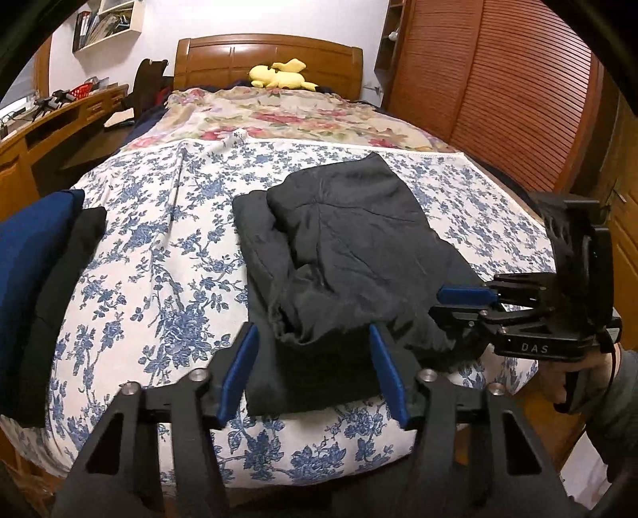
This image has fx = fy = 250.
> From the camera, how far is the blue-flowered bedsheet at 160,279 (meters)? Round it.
Its depth is about 0.22 m.
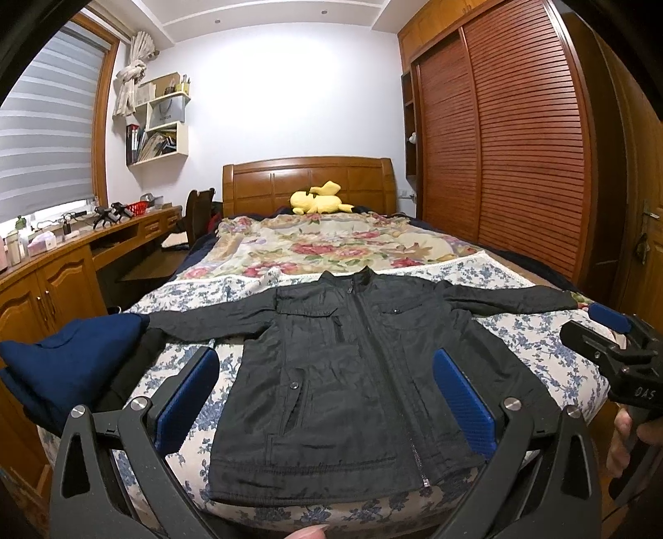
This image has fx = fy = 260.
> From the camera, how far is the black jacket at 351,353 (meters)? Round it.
Its depth is about 0.43 m.
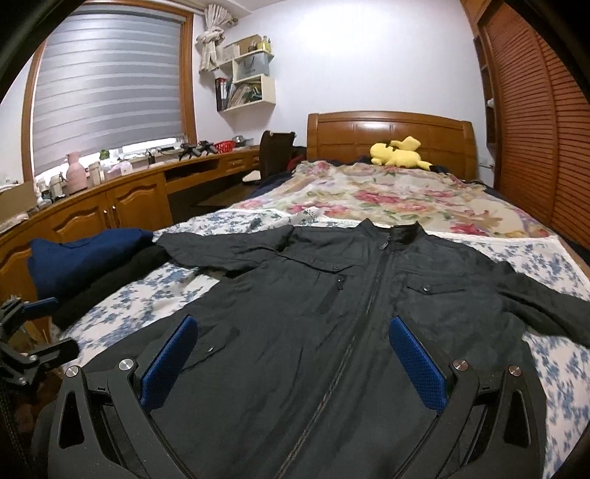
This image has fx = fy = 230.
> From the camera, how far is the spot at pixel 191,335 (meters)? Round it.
Its depth is about 0.10 m.
